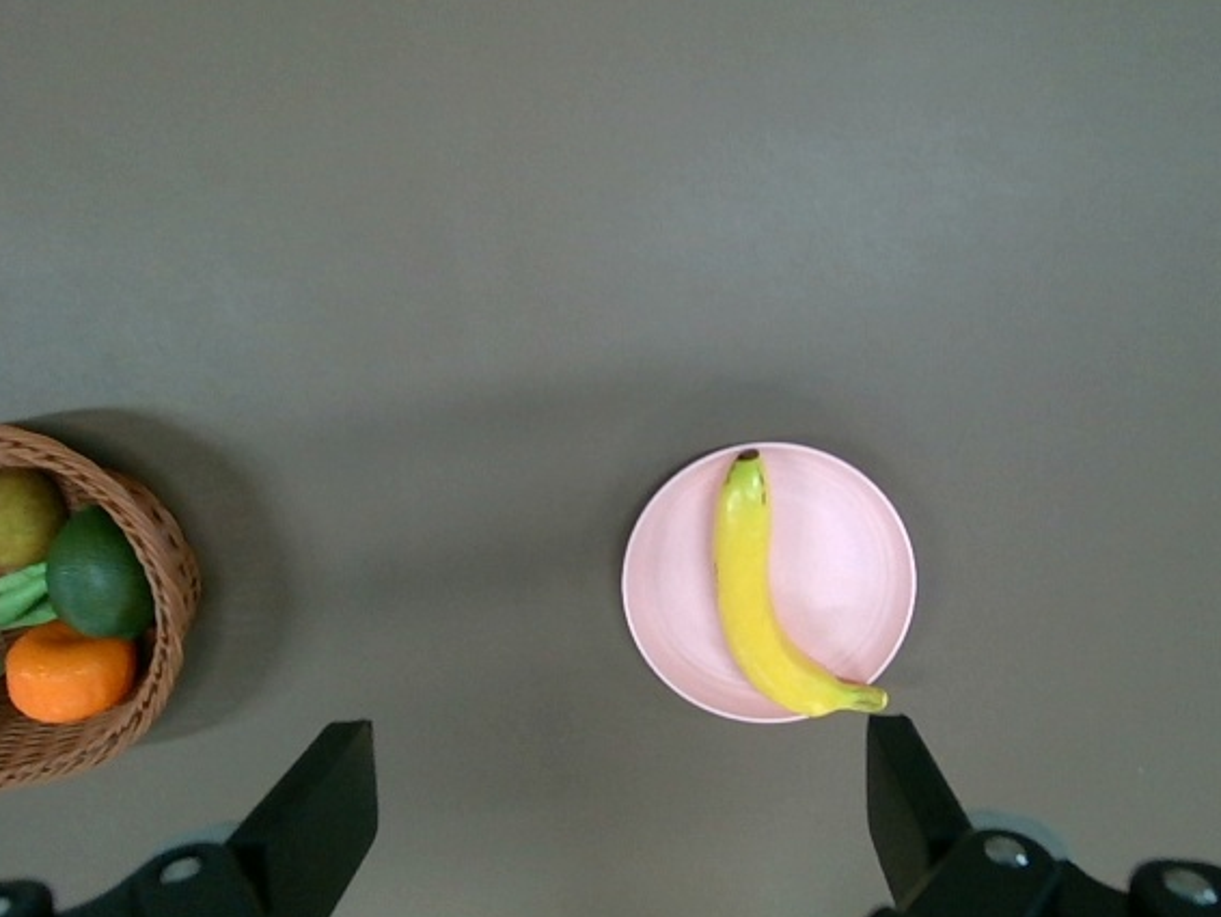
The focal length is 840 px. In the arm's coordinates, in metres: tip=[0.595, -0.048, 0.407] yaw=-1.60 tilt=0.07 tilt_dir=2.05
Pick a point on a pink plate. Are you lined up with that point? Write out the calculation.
Pink plate: pixel (840, 544)
Going straight down, the gripper lands at: (689, 426)
Offset right in the image ~ 0.102 m
Offset up in the image ~ -0.082 m
Image right, in the arm's axes = (cos(yaw), sin(yaw)) = (cos(-1.60), sin(-1.60)) = (-0.029, -1.000)
Image up, in the arm's axes = (-sin(yaw), cos(yaw)) = (1.000, -0.029)
Move = offset right * image right + offset up * image up = 0.102 * (-0.029, -1.000) + (-0.082) * (1.000, -0.029) = (-0.085, -0.100) m
New position = tip + move = (0.595, -0.048) + (-0.085, -0.100) = (0.510, -0.148) m
Length of the move = sqrt((-0.085)**2 + (-0.100)**2) = 0.131 m
Lined up (within 0.02 m)? 0.131 >= 0.02, so no
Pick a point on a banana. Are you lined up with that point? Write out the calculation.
Banana: pixel (769, 657)
Going straight down, the gripper lands at: (689, 426)
Offset right in the image ~ 0.052 m
Offset up in the image ~ -0.153 m
Image right, in the arm's axes = (cos(yaw), sin(yaw)) = (cos(-1.60), sin(-1.60)) = (-0.029, -1.000)
Image up, in the arm's axes = (-sin(yaw), cos(yaw)) = (1.000, -0.029)
Move = offset right * image right + offset up * image up = 0.052 * (-0.029, -1.000) + (-0.153) * (1.000, -0.029) = (-0.155, -0.048) m
New position = tip + move = (0.595, -0.048) + (-0.155, -0.048) = (0.440, -0.096) m
Length of the move = sqrt((-0.155)**2 + (-0.048)**2) = 0.162 m
Lined up (within 0.02 m)? 0.162 >= 0.02, so no
